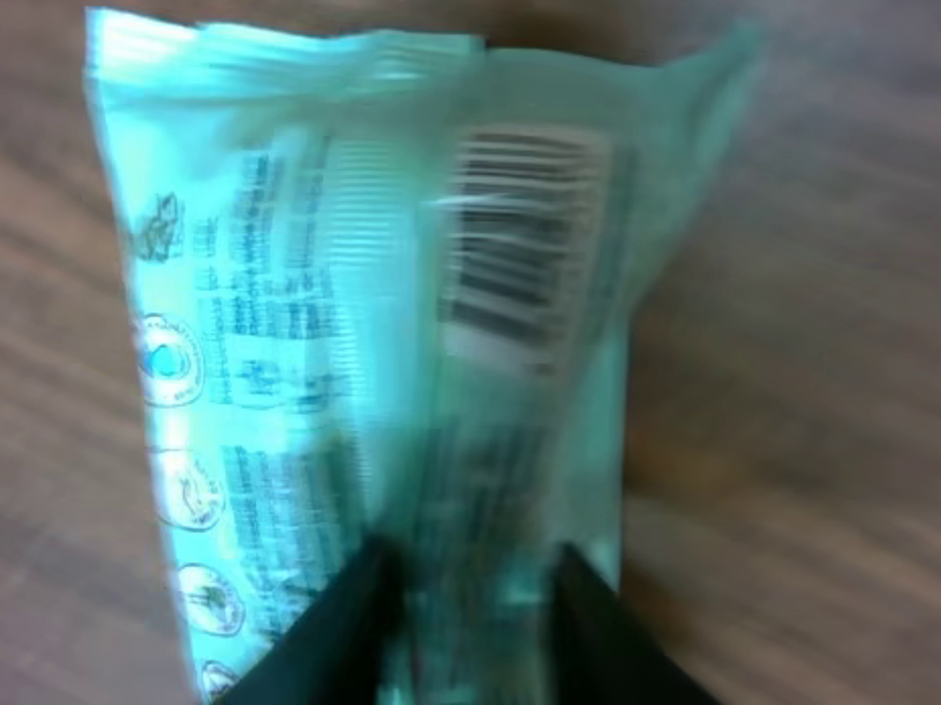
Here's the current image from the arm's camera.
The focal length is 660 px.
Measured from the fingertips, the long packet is 5.4 centimetres away.
